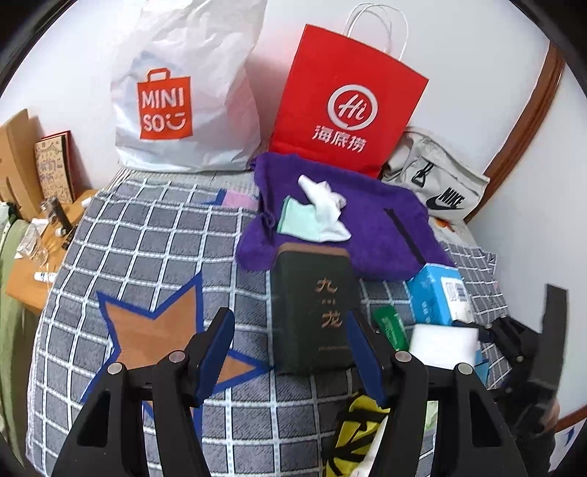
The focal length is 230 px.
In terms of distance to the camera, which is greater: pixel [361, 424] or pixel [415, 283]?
pixel [415, 283]
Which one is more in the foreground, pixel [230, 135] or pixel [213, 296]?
pixel [213, 296]
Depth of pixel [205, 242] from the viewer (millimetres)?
266 millimetres
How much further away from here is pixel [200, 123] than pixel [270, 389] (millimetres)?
50 millimetres
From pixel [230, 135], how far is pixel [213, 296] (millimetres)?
225 millimetres
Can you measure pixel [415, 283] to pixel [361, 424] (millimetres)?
214 millimetres
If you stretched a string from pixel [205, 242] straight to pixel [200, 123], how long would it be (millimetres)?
157 millimetres
